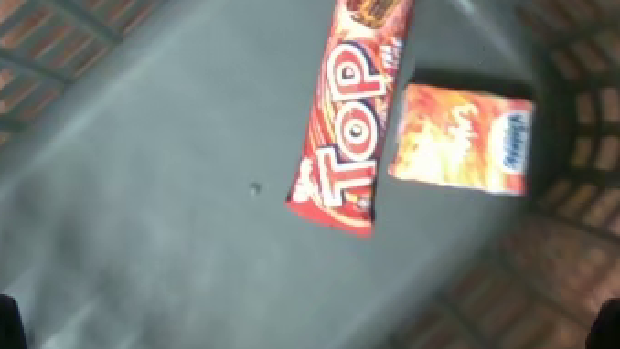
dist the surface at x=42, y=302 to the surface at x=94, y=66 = 14.1cm
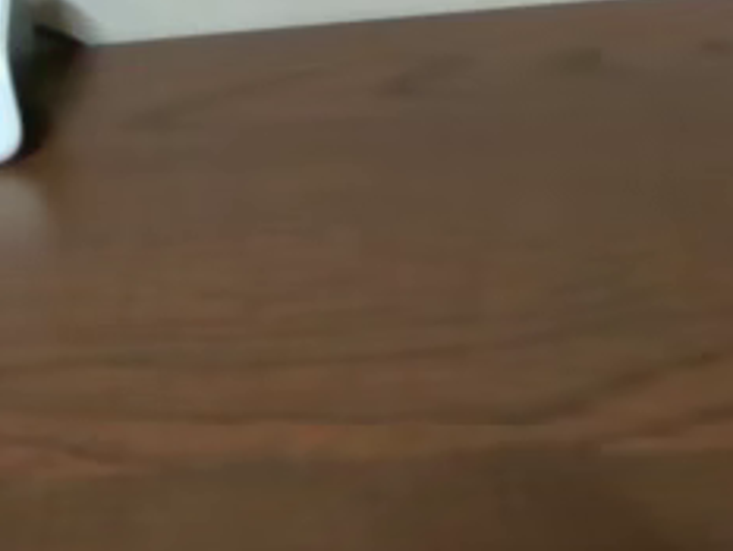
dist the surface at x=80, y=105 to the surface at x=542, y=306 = 29.3cm
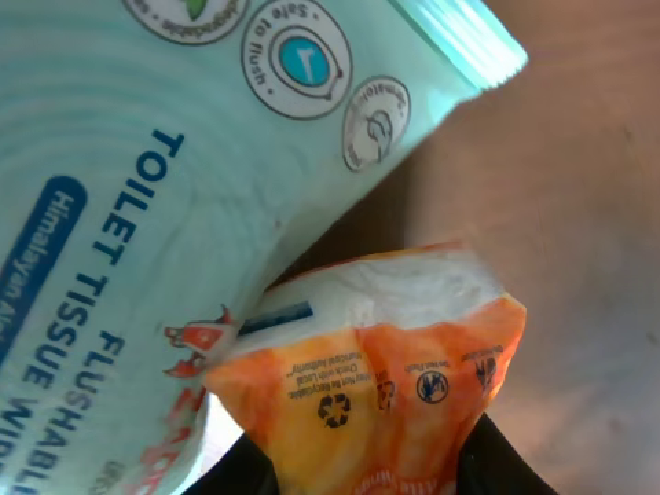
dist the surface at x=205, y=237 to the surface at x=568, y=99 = 9.2cm
